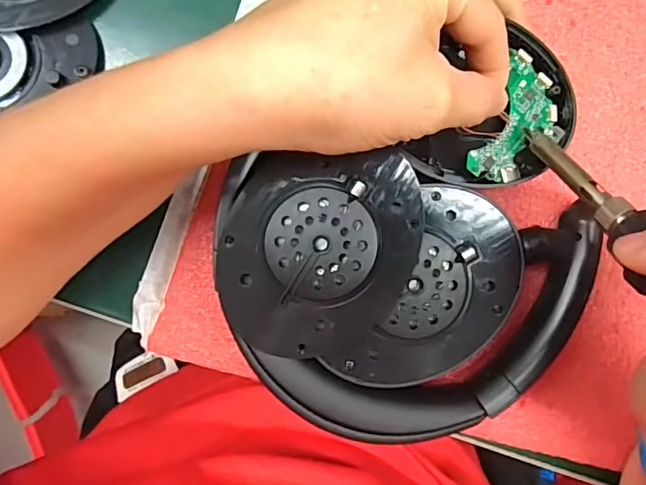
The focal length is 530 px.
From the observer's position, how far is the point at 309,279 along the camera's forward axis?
0.660 feet

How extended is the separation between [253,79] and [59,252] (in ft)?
0.321

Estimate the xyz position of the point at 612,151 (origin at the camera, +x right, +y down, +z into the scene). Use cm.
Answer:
(13.7, -4.2, 23.2)

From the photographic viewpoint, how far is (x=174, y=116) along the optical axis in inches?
6.08

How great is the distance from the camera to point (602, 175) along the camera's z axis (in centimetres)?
23.3

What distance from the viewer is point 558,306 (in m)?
0.215

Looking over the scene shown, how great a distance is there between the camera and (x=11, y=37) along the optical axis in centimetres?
23.0

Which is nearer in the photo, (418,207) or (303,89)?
(303,89)

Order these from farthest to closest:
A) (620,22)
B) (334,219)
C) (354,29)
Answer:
(620,22) > (334,219) > (354,29)

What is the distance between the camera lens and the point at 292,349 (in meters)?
0.206

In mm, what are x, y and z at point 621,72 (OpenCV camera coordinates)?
(142, -80, 230)

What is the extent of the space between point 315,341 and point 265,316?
0.021m

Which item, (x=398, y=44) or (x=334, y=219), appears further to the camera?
(x=334, y=219)

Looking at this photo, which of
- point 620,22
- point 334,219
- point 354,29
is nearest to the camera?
point 354,29

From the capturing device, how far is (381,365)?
21.0 centimetres

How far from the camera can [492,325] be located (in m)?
0.207

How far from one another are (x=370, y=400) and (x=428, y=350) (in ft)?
0.098

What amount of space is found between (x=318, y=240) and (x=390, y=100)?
6.3 cm

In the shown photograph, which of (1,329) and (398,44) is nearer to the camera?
(398,44)

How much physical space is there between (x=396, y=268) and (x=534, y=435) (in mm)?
110

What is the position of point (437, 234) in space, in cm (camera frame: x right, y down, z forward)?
(4.6, -0.3, 20.6)

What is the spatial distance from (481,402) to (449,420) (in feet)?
0.048

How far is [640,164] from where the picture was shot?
23.2cm
